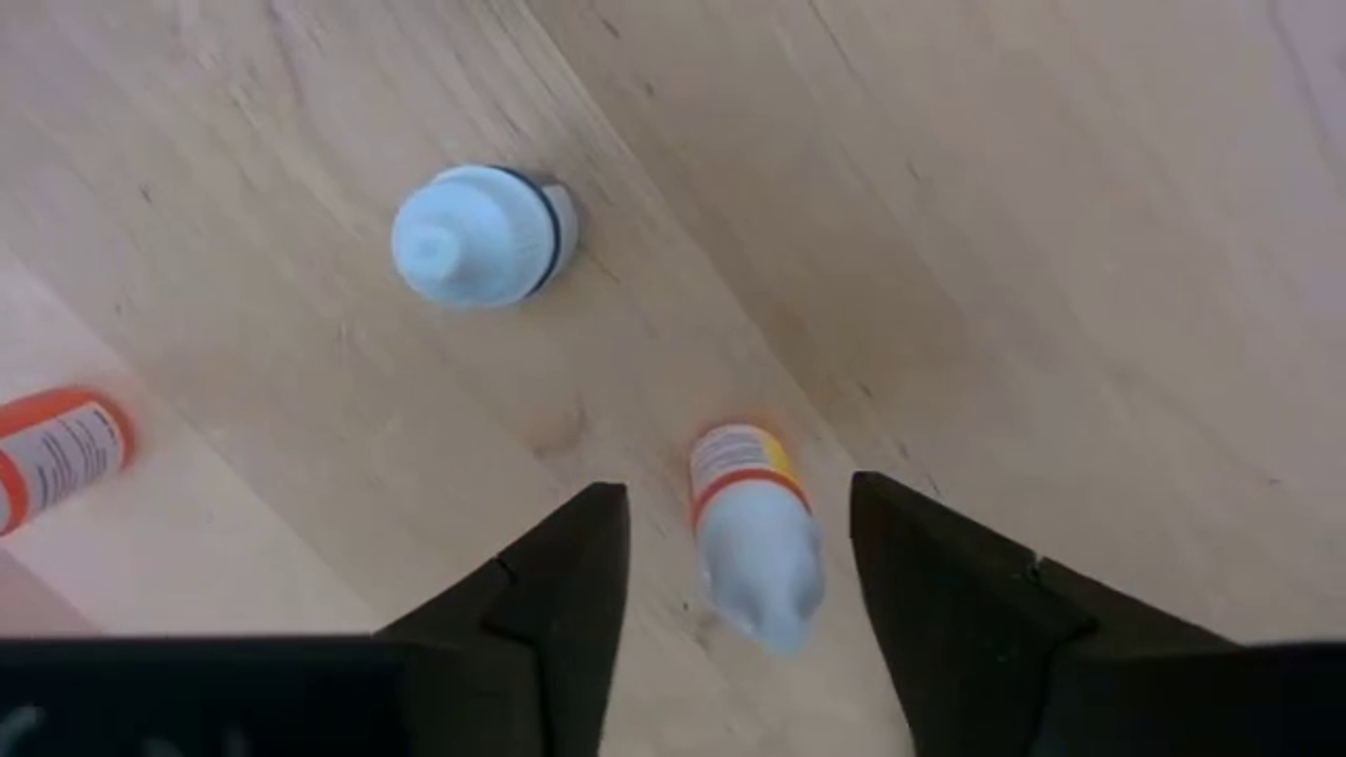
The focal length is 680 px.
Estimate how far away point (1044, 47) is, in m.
0.114
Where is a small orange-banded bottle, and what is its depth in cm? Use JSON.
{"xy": [68, 440], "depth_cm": 11.5}
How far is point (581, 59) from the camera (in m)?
0.112
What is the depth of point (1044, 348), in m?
0.129
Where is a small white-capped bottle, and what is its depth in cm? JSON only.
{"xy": [753, 524], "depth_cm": 9.5}
